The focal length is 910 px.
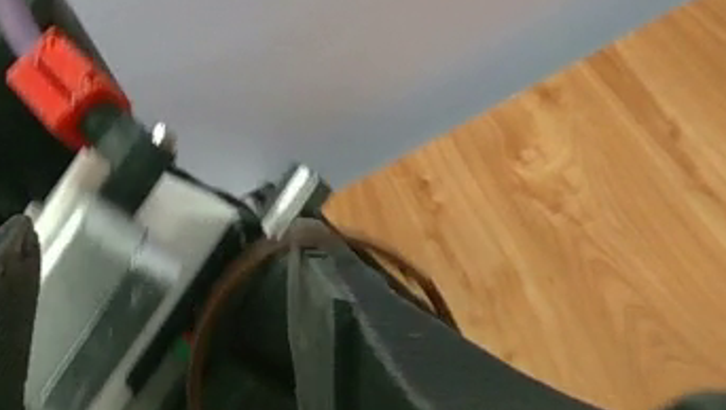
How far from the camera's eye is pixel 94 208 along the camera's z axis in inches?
6.42

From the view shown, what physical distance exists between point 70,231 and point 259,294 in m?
0.055

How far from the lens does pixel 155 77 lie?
720mm

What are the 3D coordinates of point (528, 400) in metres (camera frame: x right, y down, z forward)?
(0.013, 0.016, 0.080)

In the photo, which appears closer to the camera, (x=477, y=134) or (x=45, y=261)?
(x=45, y=261)

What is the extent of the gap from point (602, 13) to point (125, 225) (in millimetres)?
683

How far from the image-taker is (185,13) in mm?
690

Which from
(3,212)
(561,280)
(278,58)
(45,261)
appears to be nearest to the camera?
(45,261)

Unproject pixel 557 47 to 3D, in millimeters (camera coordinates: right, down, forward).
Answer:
(160, -134, 797)

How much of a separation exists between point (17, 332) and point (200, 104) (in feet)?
2.093

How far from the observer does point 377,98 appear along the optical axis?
0.789m

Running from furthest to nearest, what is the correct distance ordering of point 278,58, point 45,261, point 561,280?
1. point 278,58
2. point 561,280
3. point 45,261

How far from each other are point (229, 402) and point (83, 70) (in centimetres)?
8.1

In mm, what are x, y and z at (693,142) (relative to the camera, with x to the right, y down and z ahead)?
(220, -44, 662)

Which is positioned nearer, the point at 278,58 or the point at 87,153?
the point at 87,153

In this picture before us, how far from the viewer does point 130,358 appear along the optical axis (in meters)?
0.186

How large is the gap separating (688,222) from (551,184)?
3.92 inches

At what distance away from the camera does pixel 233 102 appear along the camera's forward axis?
2.479ft

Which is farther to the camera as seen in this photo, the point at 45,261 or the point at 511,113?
the point at 511,113

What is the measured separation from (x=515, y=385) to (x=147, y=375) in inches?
5.02

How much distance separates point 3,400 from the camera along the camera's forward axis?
0.116m

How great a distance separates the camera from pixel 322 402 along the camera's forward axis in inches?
4.50

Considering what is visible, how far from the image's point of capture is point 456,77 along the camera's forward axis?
2.599 feet
